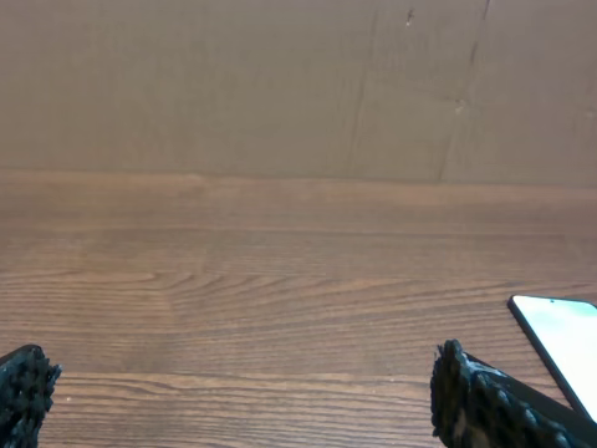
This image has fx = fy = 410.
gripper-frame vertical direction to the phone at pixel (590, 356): down
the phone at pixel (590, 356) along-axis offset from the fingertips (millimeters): 168
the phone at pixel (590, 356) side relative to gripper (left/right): right
